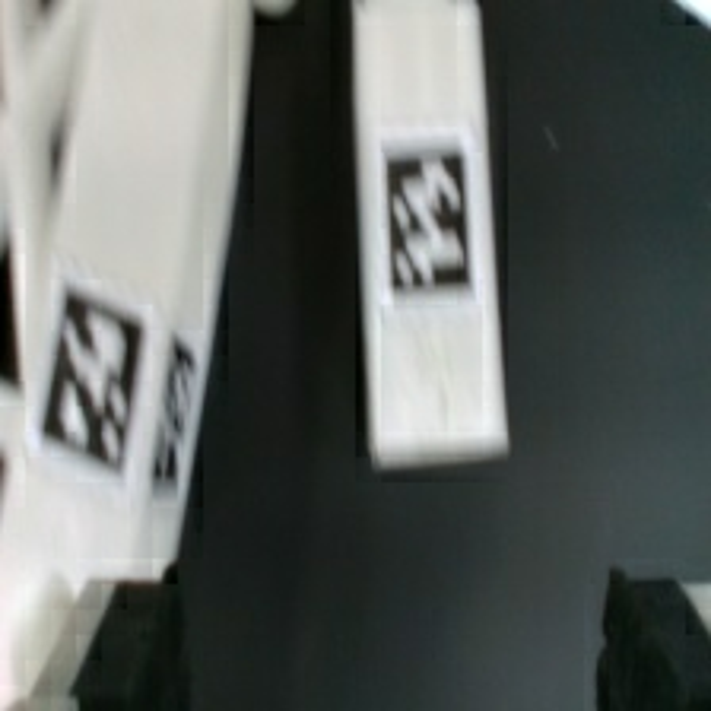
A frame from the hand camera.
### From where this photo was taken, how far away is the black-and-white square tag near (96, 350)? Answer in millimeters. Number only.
115

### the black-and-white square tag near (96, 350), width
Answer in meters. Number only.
0.019

